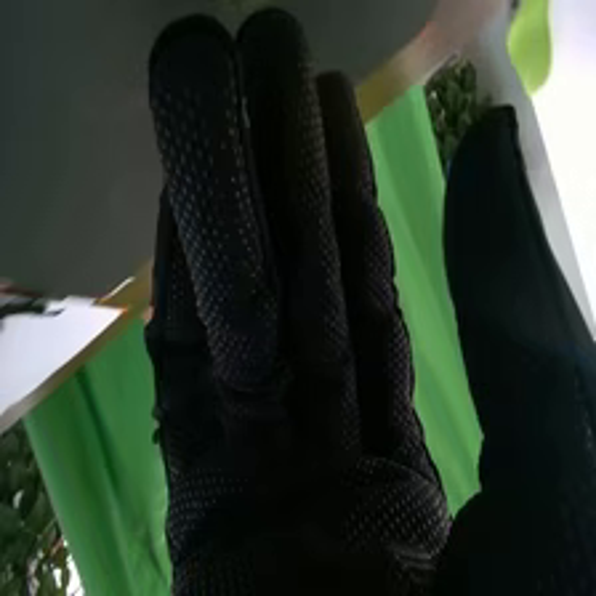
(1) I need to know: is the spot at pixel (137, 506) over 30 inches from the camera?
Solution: yep
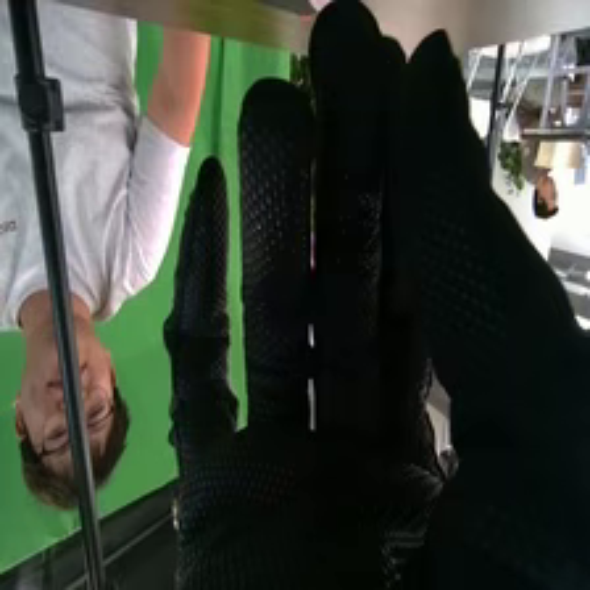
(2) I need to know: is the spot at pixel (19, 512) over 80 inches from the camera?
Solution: nope
